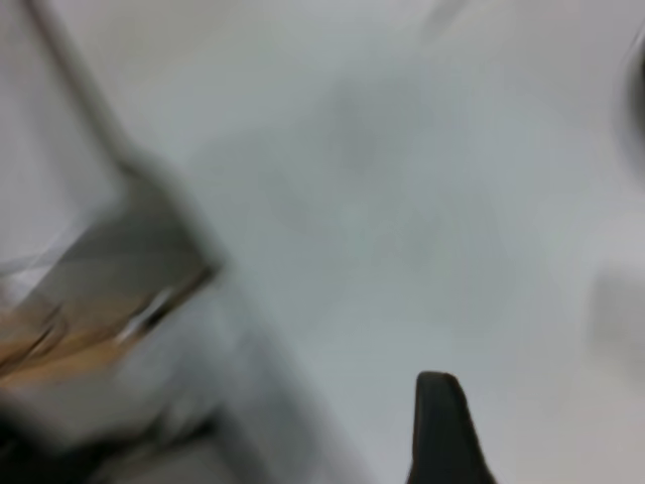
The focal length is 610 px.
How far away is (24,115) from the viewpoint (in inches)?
21.21

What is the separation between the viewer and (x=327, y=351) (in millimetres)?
401

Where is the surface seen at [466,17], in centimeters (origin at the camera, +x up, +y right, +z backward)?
(13.2, 8.5, -35.4)

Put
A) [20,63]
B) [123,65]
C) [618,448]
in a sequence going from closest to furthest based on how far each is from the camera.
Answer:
1. [618,448]
2. [123,65]
3. [20,63]

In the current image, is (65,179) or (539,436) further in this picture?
(65,179)

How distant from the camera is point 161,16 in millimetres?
467

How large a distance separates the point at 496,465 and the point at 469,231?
0.133 metres

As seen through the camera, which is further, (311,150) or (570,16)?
(311,150)

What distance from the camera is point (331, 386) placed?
40.0 cm

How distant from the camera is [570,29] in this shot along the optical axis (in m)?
0.326

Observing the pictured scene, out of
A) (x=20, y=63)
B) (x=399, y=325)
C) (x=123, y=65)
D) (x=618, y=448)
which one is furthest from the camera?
(x=20, y=63)

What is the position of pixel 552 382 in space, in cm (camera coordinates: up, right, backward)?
(-7.3, 12.6, -33.1)

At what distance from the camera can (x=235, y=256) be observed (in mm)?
436

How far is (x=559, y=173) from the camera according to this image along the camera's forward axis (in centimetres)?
32.6

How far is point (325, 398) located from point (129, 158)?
241 mm

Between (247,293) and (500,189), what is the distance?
0.614 ft

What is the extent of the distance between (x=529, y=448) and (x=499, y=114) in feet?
0.608

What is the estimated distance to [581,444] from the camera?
0.326 meters

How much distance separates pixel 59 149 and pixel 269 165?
0.209 metres

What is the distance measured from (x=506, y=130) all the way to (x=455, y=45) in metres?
0.060

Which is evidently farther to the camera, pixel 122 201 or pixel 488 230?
pixel 122 201

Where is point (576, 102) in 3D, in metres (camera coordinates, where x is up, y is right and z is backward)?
(0.076, 0.136, -0.323)

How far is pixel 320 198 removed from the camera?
40.1cm
